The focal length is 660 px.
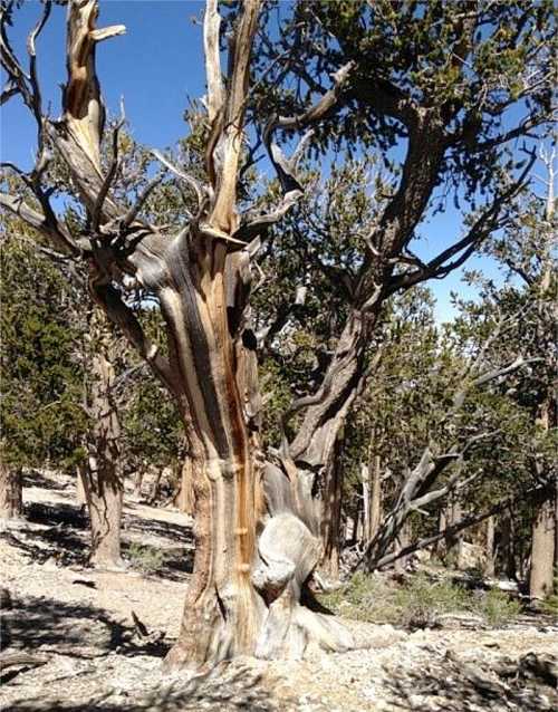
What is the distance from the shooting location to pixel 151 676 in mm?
4484

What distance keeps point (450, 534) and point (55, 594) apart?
245 inches

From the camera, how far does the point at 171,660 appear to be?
4.55 meters

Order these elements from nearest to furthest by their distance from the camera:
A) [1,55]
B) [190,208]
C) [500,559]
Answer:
[1,55] < [190,208] < [500,559]

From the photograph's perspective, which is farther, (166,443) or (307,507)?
(166,443)

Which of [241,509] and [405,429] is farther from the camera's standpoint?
[405,429]

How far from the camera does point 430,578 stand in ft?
34.7

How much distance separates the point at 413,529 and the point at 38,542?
15.3 meters

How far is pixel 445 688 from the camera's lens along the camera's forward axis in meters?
4.16

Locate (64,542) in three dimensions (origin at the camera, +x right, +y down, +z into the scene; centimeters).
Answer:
(-446, 388, 1380)

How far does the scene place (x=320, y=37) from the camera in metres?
6.44

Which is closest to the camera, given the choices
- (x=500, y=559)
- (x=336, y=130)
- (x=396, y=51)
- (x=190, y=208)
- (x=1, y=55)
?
(x=1, y=55)

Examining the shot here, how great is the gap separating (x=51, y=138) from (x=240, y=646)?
12.2 ft

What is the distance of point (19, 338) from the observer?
37.4 ft

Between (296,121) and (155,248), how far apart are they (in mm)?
1967

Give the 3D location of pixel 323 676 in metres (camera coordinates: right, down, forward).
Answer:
(0.28, 2.04, 4.22)

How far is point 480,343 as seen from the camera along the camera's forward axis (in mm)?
11188

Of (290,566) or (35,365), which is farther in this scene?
(35,365)

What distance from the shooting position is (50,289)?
1205cm

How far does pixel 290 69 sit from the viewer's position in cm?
659

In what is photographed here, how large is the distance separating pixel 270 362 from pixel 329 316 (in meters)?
1.65

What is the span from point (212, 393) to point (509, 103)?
389 centimetres

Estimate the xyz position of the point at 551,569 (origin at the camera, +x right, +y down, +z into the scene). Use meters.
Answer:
(5.53, 4.33, 13.46)
